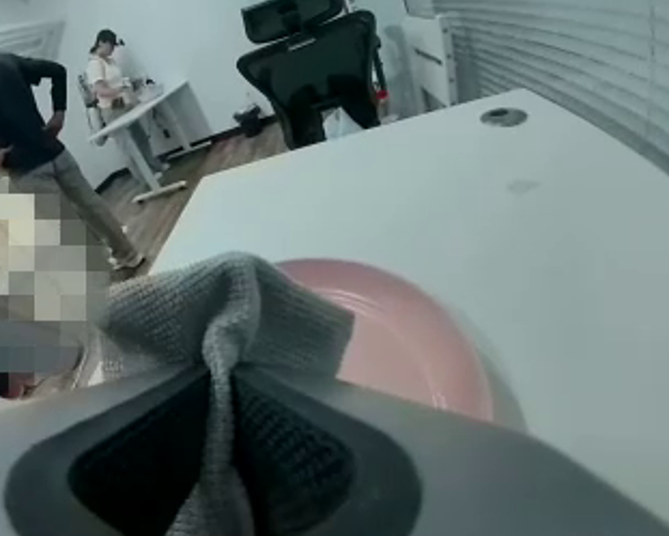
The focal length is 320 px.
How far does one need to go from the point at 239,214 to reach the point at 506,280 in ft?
1.047

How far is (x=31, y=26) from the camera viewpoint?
152.4cm

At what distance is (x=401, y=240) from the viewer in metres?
0.324

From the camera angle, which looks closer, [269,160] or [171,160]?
[269,160]

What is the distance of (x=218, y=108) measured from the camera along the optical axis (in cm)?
270.8

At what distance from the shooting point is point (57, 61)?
202.6 cm

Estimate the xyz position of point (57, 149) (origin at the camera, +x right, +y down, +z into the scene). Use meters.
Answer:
(-1.299, -0.530, 1.108)

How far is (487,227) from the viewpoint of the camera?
0.307 metres

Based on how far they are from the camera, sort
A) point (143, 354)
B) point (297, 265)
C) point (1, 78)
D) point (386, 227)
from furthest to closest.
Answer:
1. point (1, 78)
2. point (386, 227)
3. point (297, 265)
4. point (143, 354)

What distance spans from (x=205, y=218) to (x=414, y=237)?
11.35 inches

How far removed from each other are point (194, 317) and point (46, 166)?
1.639 meters

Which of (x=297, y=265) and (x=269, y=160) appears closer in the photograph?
(x=297, y=265)

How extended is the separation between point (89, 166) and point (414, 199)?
356.7 cm

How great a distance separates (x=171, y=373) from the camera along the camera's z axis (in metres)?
0.094

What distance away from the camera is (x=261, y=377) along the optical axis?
100 mm

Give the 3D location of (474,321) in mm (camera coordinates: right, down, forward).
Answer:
(101, 40, 246)

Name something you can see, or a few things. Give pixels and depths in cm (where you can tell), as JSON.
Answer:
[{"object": "desk", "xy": [149, 117]}, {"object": "bunched grey cloth", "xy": [218, 313], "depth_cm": 10.7}]

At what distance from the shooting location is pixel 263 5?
2.524 ft
